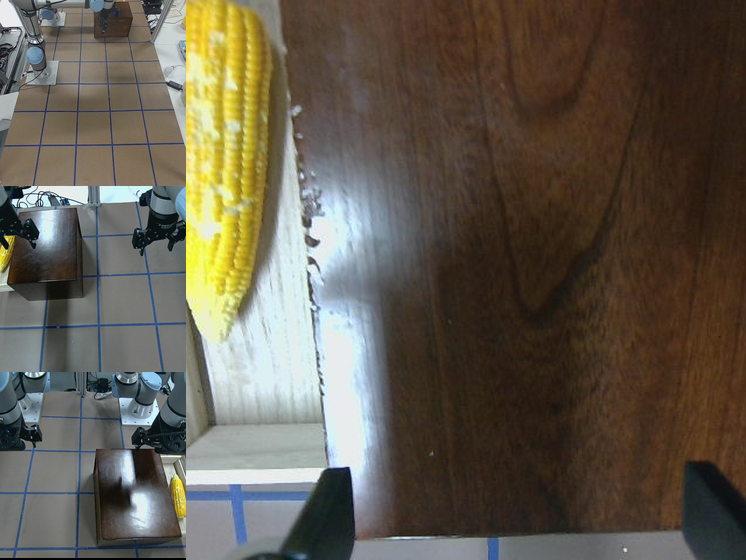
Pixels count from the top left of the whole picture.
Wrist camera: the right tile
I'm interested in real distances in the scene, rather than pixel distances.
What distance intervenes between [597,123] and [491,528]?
0.635 ft

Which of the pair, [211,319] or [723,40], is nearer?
[723,40]

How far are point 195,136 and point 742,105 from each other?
0.810 ft

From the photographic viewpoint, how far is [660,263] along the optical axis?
0.227 m

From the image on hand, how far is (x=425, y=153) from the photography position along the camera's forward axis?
0.217m

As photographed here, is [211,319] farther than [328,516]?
Yes

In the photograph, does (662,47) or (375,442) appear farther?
(375,442)

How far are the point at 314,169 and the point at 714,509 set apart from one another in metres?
0.180

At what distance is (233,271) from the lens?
0.975 ft

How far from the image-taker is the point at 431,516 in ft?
0.864

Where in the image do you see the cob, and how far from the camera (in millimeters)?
[217, 175], 276 millimeters

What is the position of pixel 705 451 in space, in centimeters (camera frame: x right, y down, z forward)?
(11.2, 8.0, 25.2)

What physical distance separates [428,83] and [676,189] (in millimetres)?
107

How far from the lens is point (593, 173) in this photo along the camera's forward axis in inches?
8.55

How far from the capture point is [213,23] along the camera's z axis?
260 millimetres

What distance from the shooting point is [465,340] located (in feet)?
0.782

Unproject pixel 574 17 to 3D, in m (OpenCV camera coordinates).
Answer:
(0.040, -0.097, 0.201)

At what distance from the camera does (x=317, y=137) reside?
0.708 ft
